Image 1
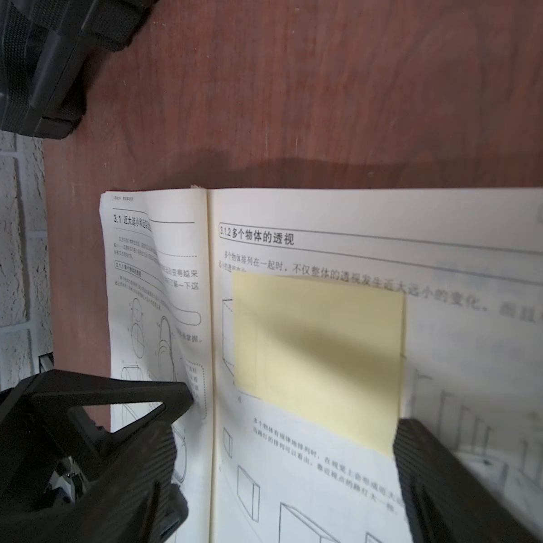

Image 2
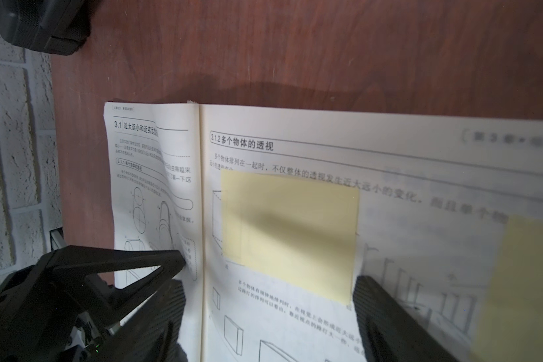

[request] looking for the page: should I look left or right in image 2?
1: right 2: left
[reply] 2
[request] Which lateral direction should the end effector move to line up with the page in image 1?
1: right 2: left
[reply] 1
